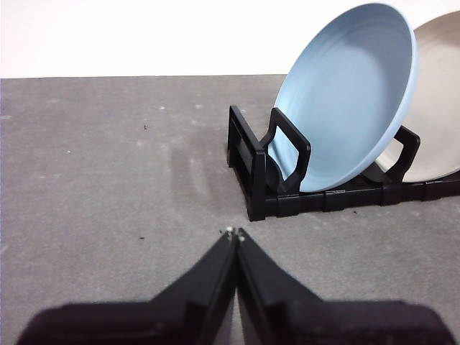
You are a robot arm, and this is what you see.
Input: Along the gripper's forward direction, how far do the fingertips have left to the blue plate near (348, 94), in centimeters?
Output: 23.8 centimeters
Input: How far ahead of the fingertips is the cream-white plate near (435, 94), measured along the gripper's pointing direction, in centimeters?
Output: 27.3 centimeters
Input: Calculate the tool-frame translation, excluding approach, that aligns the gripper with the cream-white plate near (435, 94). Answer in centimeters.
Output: 23.1 centimeters to the right / 2.4 centimeters up
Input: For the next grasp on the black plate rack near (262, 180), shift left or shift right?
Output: right
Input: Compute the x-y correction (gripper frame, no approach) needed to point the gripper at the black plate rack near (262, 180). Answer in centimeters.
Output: 2.6 centimeters to the right / 4.2 centimeters down
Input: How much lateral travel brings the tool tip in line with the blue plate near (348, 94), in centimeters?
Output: 12.0 centimeters to the right
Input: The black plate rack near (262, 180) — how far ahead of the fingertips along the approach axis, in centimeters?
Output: 16.7 centimeters
